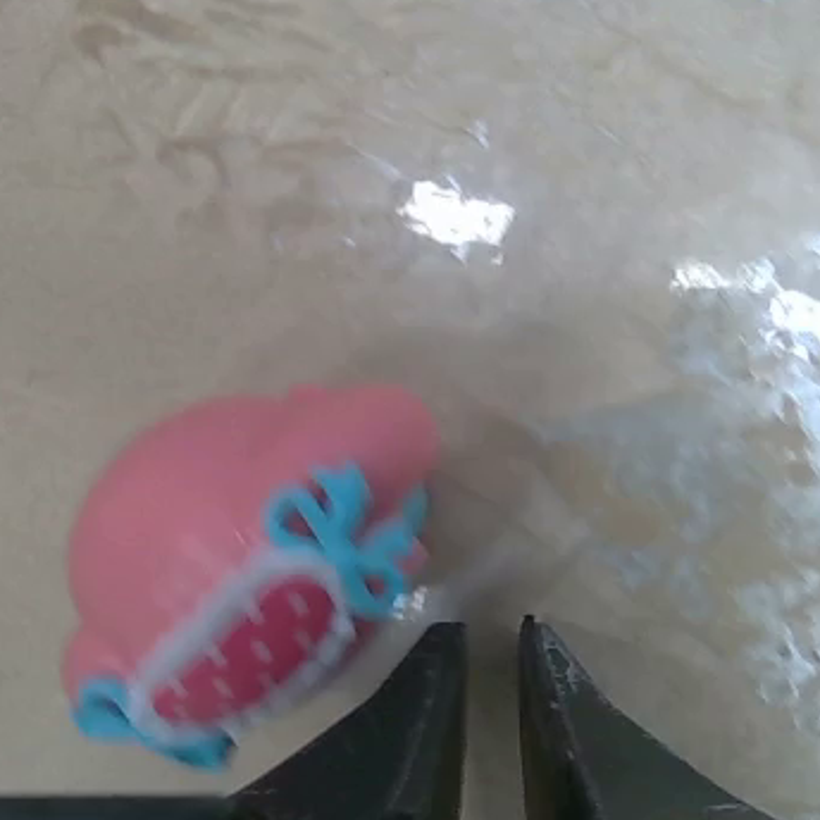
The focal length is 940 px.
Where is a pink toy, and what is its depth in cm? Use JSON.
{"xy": [249, 535], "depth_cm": 10.2}
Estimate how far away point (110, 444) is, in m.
0.160
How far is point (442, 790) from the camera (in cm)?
10.5
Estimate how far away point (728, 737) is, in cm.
15.0
